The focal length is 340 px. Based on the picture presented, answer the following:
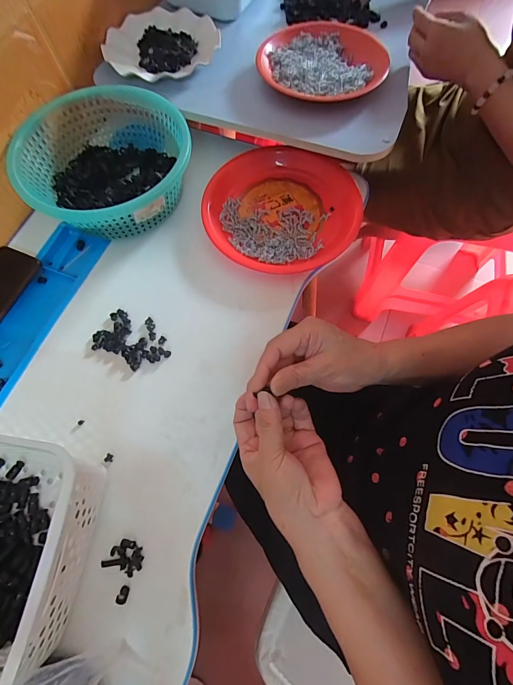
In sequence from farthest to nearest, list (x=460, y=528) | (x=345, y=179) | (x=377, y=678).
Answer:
(x=345, y=179), (x=377, y=678), (x=460, y=528)

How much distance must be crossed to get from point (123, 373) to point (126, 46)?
58.1 centimetres

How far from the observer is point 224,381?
0.433 meters

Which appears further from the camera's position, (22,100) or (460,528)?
(22,100)

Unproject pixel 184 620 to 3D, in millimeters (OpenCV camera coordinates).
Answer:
(-74, 285, 352)

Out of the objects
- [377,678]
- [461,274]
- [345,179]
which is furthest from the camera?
[461,274]

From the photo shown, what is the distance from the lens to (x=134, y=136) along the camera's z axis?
569 mm

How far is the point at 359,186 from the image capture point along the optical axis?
1.722 ft

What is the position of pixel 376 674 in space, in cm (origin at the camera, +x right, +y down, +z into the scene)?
(8.4, 23.3, 24.1)

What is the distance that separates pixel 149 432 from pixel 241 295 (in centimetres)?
21.6

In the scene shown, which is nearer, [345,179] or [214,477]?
[214,477]

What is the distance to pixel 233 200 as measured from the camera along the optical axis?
0.521 meters

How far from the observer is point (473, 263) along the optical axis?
1259 millimetres

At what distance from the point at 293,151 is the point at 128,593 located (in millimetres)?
620

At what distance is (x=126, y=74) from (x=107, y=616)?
727mm

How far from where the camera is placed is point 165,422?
16.54 inches

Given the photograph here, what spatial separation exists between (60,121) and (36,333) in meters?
0.337

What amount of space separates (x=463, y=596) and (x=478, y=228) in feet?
2.255

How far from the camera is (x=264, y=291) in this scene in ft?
1.515

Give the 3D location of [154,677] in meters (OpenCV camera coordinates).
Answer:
(-0.096, 0.315, 0.323)

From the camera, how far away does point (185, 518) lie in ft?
1.249

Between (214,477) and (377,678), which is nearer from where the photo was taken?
(377,678)

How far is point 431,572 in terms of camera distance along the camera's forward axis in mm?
213
